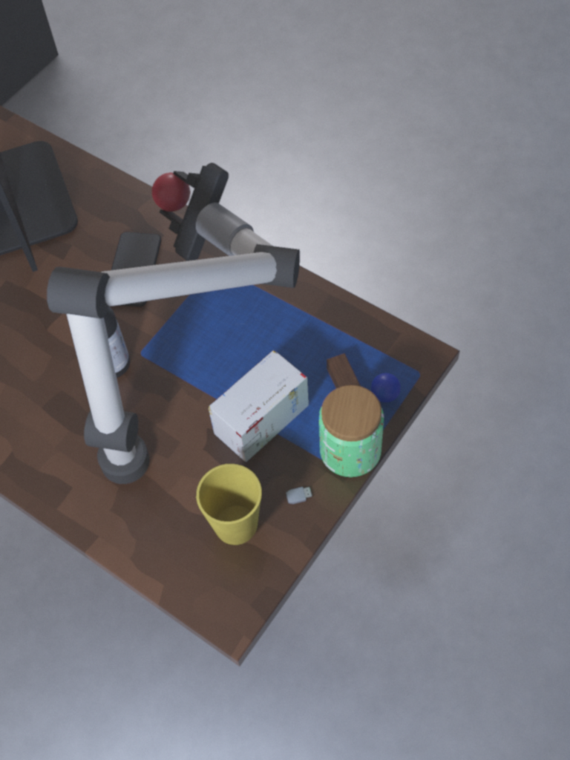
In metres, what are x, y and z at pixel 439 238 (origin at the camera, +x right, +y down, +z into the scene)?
(0.375, -0.344, 2.401)

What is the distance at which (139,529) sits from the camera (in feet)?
4.486

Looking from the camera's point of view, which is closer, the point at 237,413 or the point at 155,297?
the point at 155,297

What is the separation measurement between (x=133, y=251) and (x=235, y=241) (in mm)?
311

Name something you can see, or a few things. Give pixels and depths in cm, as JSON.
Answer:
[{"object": "jar", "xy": [351, 430], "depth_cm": 129.3}, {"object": "ball", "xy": [170, 192], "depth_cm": 142.1}]

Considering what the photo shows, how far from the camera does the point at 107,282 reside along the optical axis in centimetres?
114.0

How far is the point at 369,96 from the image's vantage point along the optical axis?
2.655 m

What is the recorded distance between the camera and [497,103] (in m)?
2.621

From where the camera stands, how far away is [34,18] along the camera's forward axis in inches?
103.95

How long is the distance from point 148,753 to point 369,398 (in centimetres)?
91.7

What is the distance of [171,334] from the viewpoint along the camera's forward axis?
1.529 m

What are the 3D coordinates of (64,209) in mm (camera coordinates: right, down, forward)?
(-369, -286, 1655)

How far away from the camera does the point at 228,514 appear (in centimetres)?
136.8

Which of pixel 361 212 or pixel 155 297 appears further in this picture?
pixel 361 212

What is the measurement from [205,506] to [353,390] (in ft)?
0.825

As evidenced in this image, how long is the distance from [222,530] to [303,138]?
1551 millimetres

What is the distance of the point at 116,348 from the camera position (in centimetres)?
143.9

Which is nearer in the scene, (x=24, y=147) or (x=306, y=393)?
(x=306, y=393)
